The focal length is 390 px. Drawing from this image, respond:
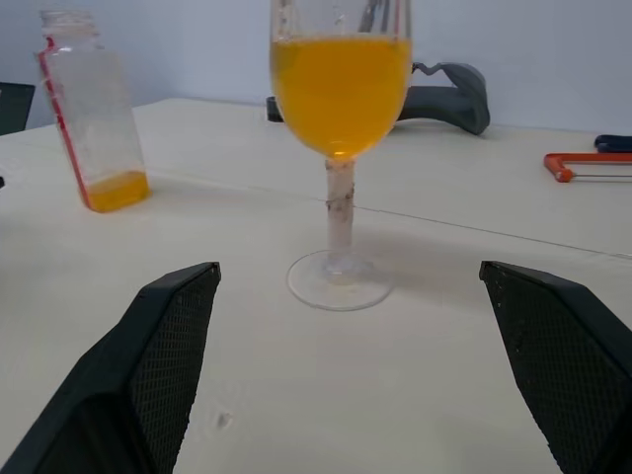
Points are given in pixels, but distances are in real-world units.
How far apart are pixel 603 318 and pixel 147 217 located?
340 mm

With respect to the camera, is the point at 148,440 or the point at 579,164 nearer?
the point at 148,440

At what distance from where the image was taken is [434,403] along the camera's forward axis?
164 mm

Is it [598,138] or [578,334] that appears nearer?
[578,334]

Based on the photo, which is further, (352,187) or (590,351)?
(352,187)

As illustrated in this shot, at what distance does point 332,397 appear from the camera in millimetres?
169

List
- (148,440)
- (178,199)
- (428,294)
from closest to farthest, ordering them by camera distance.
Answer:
(148,440) → (428,294) → (178,199)

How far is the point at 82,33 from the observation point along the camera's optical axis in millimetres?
294

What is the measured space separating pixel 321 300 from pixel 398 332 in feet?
0.159

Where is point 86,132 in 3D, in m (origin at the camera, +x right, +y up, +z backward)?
(-0.186, 0.087, -0.320)

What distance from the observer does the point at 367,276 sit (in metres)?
0.252

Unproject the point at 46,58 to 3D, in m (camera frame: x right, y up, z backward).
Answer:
(-0.201, 0.137, -0.293)

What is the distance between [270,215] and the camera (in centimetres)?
33.6

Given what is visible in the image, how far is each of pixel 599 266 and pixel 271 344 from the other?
0.724ft

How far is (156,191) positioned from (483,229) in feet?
1.020

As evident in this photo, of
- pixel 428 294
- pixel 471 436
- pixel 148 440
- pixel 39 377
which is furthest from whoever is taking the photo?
pixel 428 294

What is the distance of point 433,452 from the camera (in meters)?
0.141

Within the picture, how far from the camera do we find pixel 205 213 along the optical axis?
34.6 cm

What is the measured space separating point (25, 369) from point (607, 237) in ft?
1.249

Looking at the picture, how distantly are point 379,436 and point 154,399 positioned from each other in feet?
0.375

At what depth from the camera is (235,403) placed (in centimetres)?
16.7

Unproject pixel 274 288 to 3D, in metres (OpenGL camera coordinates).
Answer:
(-0.023, -0.032, -0.242)

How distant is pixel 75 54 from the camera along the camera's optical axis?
0.296 meters
